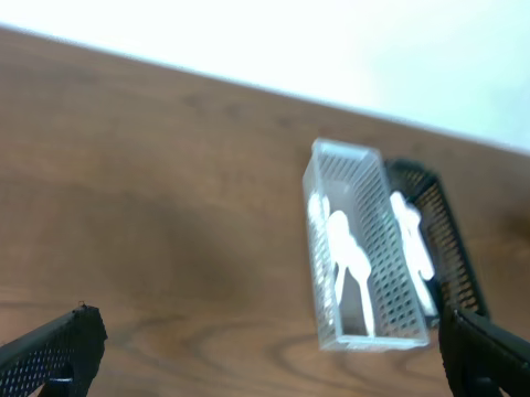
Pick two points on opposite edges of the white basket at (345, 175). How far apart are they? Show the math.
Physical span ≈ 14.1 cm
Opposite edges: (309, 250), (400, 240)
Span in pixels = sqrt((400 - 309)^2 + (250 - 240)^2) = 92 px
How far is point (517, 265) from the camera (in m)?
0.706
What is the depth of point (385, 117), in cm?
87.2
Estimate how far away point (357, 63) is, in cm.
75.0
